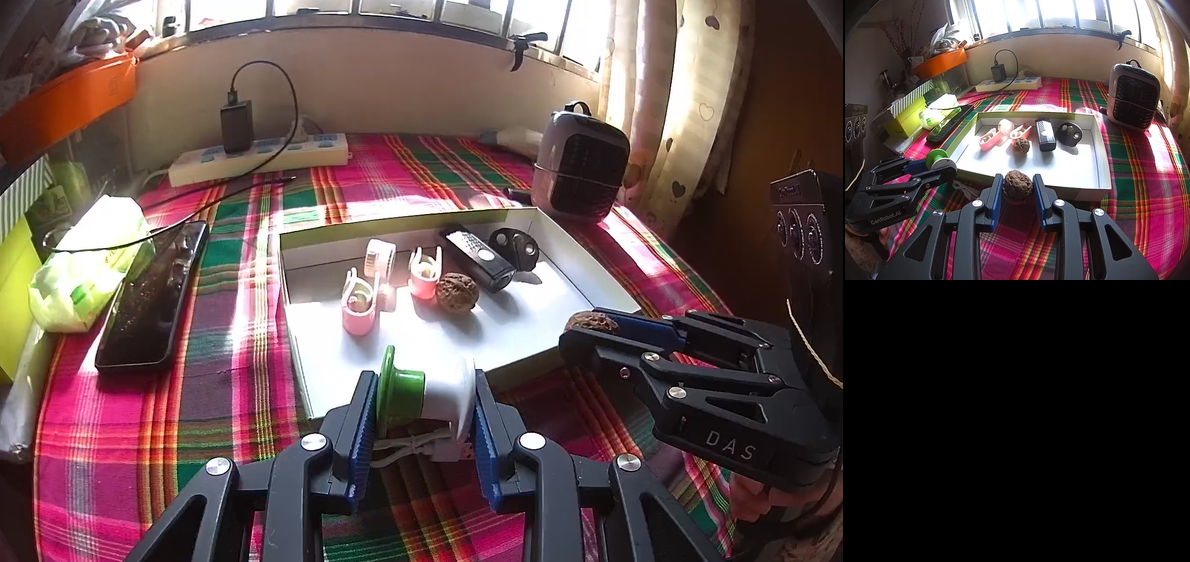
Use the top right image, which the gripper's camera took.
<question>Give an estimate of the distance between the round black disc at (1069,134) and the walnut at (1020,146). Give it in millimetres. Just the number.</question>
<answer>83</answer>
<question>What's the depth to the walnut at (1020,146) in millimetres? Just the number.</question>
<answer>202</answer>
<question>Depth estimate for the round black disc at (1069,134), please. Give it in millimetres. Just the number.</question>
<answer>208</answer>
<question>Tell me how far into the scene the shallow box at (1101,150) sits, measured from the camera. Give it in millimetres. Just the number.</question>
<answer>161</answer>
<question>Find the depth of point (991,203). Give it in millimetres. Just the number.</question>
<answer>79</answer>
<question>Say how far point (991,203) is from the shallow box at (1101,150). Give it in millimetres. Just the number.</question>
<answer>163</answer>
<question>How far from the camera would you say the black remote at (1045,135) is in millimetres? Just the number.</question>
<answer>208</answer>
<question>Report the point-to-point distance between the black remote at (1045,135) and point (911,205). Give it in millimetres. Just the number.</question>
<answer>199</answer>
